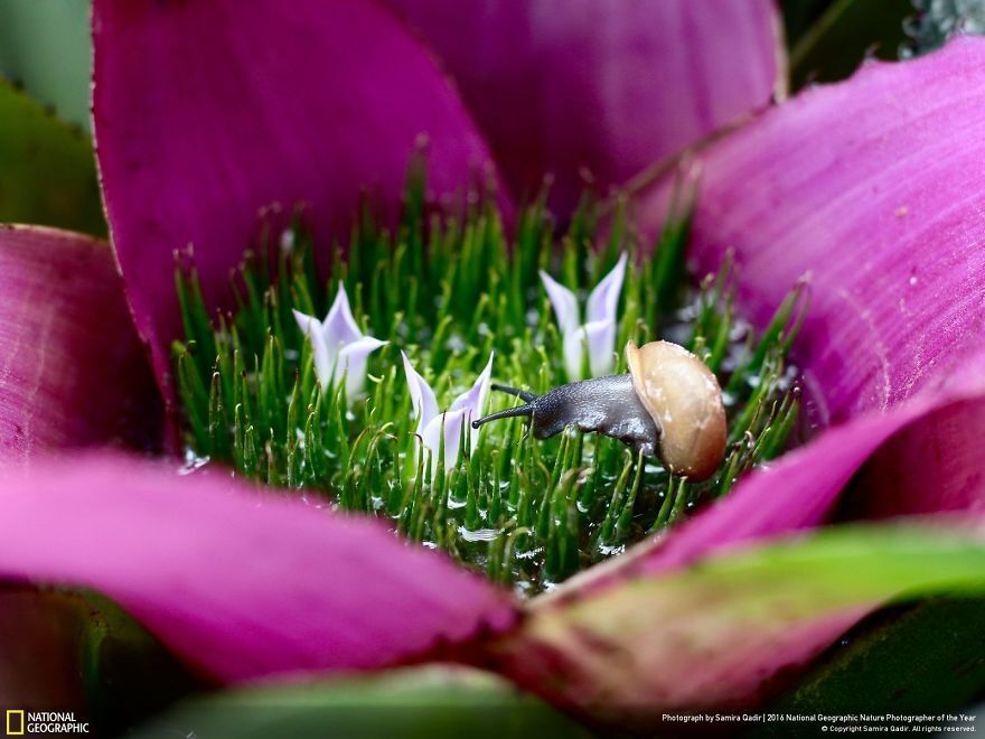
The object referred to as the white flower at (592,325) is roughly 1.3 centimeters long.
